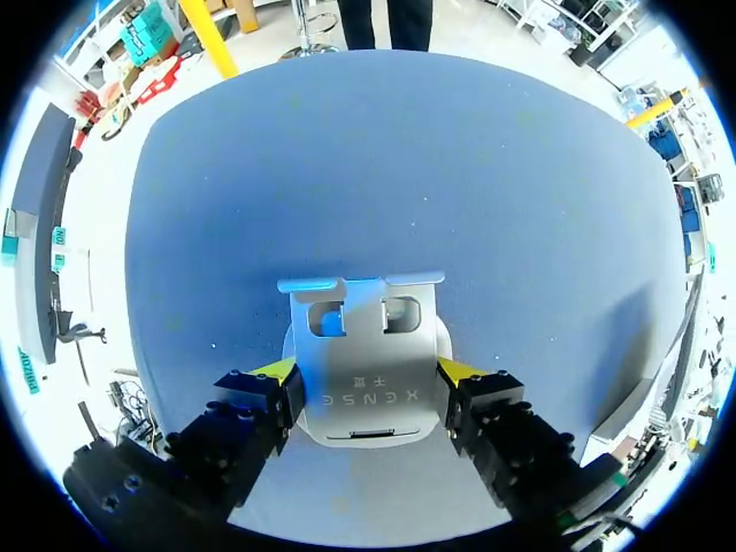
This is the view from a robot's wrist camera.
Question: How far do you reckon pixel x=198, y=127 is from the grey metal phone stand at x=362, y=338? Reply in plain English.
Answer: The straight-line distance between pixel x=198, y=127 and the grey metal phone stand at x=362, y=338 is 8.9 in.

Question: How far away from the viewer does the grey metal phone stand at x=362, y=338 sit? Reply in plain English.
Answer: The camera sees the grey metal phone stand at x=362, y=338 at a depth of 3.7 in.

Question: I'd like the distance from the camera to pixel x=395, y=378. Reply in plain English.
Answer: Pixel x=395, y=378 lies at roughly 3.7 in from the camera.

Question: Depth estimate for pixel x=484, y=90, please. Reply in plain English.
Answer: Relative to the camera, pixel x=484, y=90 sits at a depth of 6.7 in.

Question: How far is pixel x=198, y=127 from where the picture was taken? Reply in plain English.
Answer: By my estimate, pixel x=198, y=127 is 5.9 in from the camera.

